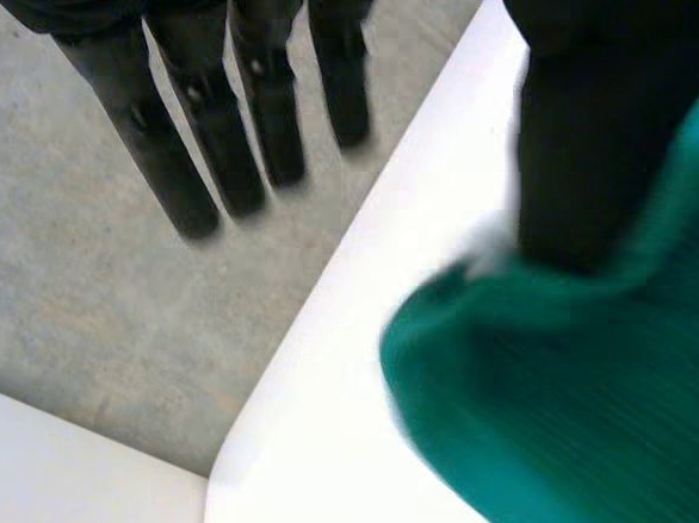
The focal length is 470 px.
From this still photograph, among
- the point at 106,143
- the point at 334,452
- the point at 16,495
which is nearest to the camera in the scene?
the point at 334,452

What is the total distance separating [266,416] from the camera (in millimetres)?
429

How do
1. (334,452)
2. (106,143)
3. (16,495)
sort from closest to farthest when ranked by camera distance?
(334,452) → (16,495) → (106,143)

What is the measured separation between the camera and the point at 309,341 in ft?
1.429

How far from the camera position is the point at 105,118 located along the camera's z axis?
463 mm

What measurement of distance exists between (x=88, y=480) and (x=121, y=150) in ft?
1.043

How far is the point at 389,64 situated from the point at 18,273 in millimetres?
446

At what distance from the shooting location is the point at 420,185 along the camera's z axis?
0.396 meters

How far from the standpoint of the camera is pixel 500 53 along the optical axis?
400 millimetres

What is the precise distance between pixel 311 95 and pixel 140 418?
40.1cm

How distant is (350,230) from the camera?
0.523m

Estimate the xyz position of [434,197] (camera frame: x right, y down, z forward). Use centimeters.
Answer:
(6.4, -4.8, 35.3)

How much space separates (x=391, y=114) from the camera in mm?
529

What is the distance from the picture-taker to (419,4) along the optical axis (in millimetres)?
520

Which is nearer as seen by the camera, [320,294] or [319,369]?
[319,369]

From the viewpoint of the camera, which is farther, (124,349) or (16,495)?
(124,349)

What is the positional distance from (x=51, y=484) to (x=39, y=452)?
4.3 cm

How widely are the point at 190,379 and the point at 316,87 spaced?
1.147 ft

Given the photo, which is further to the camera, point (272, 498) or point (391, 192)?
point (391, 192)

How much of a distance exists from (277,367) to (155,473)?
0.545ft

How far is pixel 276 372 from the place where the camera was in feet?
1.578

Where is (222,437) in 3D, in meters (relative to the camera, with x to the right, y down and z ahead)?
(-0.146, 0.203, 0.530)

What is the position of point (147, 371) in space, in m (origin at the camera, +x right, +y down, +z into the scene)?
(-0.221, 0.120, 0.504)
